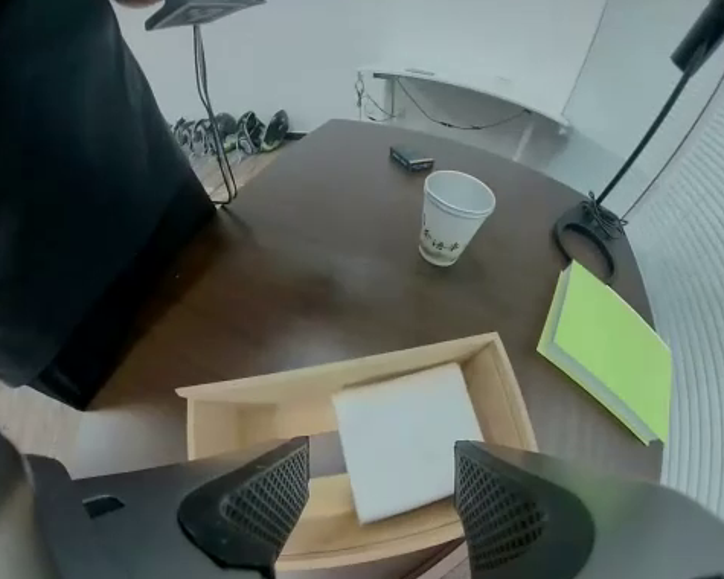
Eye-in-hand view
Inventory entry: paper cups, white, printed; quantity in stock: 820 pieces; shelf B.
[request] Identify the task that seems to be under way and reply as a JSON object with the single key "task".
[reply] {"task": "placing a white block into or taking it out of an open wooden box"}
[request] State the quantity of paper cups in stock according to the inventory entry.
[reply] 820 pieces
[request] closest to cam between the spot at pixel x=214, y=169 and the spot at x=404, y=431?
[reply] the spot at x=404, y=431
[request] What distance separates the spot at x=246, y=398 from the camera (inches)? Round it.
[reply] around 6 in
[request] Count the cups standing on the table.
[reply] One cup
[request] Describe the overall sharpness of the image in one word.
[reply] Soft
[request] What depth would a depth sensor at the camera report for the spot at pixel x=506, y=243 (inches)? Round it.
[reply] around 12 in
